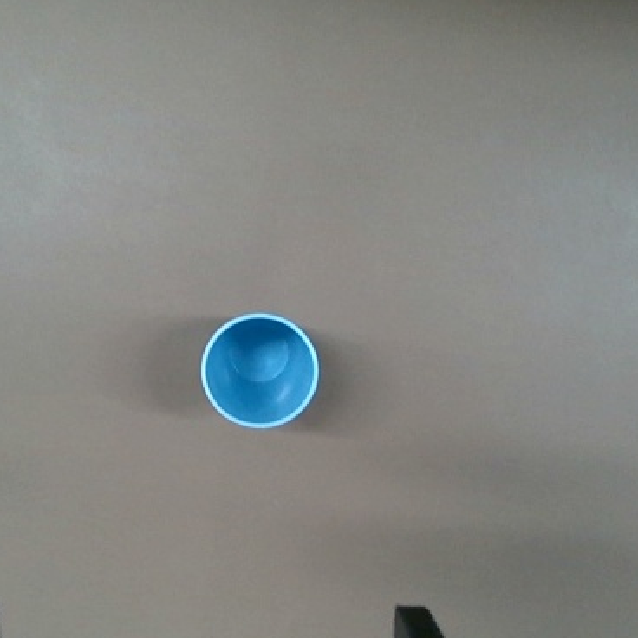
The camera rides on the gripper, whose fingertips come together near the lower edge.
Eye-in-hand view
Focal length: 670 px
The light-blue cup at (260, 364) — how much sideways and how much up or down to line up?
Right: 2.6cm / up: 2.3cm.
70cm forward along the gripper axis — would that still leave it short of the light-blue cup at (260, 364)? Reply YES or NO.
NO.
